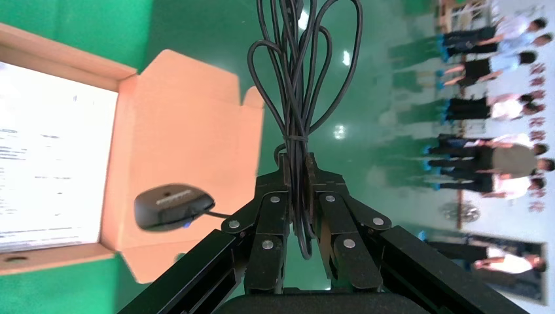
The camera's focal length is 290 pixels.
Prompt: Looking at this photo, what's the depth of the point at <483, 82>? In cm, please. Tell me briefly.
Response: The camera is 450 centimetres from the point at <483, 82>.

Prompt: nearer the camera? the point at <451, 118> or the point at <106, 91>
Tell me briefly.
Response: Going with the point at <106, 91>.

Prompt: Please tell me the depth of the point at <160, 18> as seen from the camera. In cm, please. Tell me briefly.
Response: Roughly 47 centimetres from the viewpoint.

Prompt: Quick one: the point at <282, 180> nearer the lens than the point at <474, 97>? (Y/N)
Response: Y

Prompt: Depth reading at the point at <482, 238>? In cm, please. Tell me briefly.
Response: Roughly 418 centimetres.

